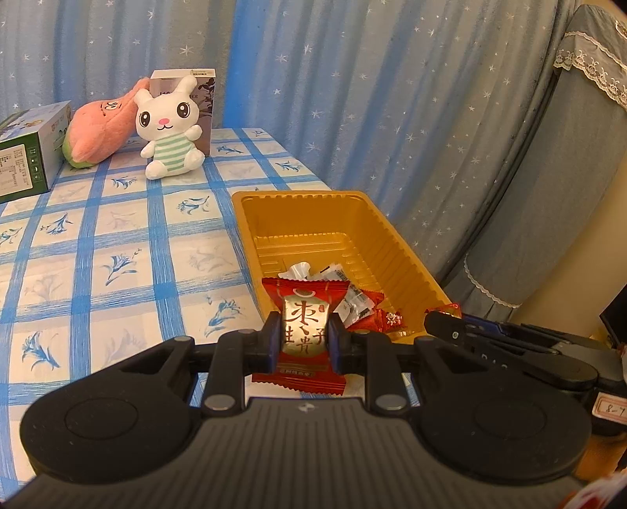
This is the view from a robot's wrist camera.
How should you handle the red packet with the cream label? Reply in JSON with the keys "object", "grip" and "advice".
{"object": "red packet with cream label", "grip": "gentle", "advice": "Hold it by its sides with light pressure so the contents aren't crushed, and lower it before letting go."}
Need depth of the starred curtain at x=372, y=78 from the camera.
71.9 cm
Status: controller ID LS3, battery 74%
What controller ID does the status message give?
The controller ID is LS3.
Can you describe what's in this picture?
A black gripper holds a red packet at a yellow tray containing other wrapped items, on a blue and white checked tablecloth with plush toys and boxes at the far end and starry curtains behind.
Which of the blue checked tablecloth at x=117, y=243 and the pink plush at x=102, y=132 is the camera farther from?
the pink plush
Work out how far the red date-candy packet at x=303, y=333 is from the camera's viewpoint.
14.0 cm
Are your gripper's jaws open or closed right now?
They are closed around something, not fully shut.
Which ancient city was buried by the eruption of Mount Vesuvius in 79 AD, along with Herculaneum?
Pompeii was buried by that eruption.
